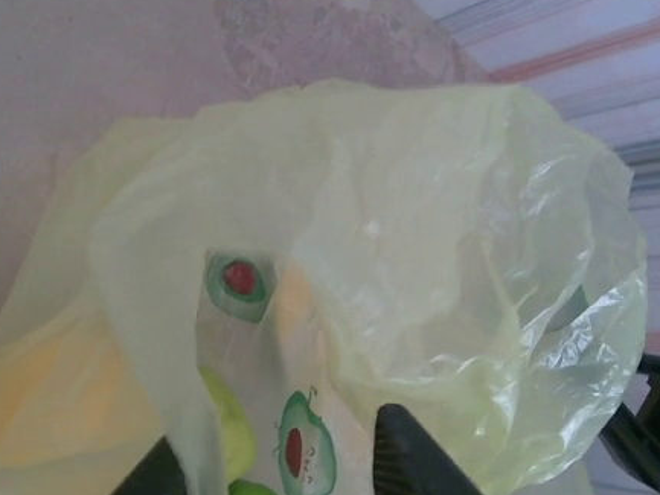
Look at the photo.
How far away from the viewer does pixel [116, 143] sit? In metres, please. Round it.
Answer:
I'd say 0.32 m.
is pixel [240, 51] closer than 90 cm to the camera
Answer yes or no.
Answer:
Yes.
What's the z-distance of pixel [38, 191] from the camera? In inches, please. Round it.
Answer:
It's 11 in away.
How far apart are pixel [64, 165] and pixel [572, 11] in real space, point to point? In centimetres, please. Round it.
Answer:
52 cm
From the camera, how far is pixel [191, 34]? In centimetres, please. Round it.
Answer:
Depth: 37 cm.
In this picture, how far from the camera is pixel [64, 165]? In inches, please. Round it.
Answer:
Looks like 12 in.
